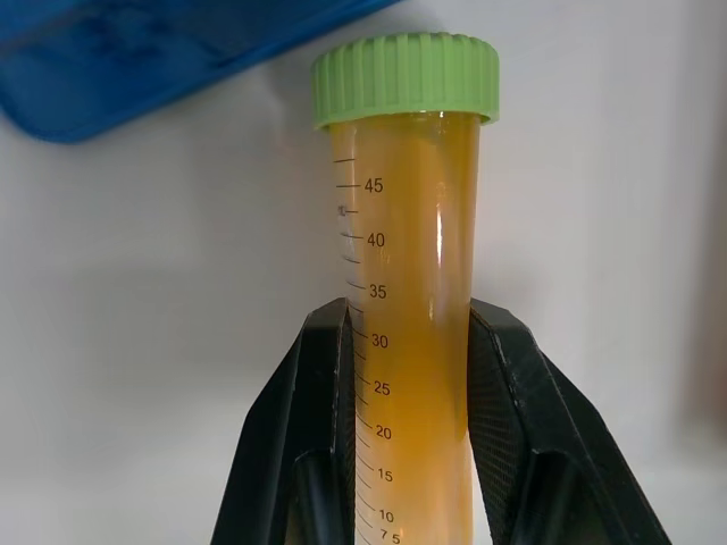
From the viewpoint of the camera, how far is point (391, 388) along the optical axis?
0.09 metres

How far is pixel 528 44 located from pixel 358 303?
0.213 feet

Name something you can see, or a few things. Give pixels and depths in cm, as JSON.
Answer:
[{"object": "yellow tube", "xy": [408, 284], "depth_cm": 8.0}]

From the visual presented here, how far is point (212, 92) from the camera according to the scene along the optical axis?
0.331 feet

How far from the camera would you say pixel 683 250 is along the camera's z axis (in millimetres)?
101

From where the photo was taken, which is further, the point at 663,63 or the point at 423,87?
the point at 663,63

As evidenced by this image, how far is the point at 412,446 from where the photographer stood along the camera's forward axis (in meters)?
0.09

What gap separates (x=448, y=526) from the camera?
9.6 cm

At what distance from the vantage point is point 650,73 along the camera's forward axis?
0.09 metres

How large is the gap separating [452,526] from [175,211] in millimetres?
96

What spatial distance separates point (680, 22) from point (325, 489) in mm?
112

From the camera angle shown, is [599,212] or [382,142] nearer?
[382,142]

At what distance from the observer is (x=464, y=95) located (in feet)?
0.24

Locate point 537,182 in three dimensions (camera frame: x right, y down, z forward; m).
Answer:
(0.039, -0.020, 0.100)

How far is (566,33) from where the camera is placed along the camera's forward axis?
93mm

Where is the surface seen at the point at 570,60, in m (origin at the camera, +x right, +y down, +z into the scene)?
(0.044, -0.045, 0.094)

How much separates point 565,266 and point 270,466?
0.08 m
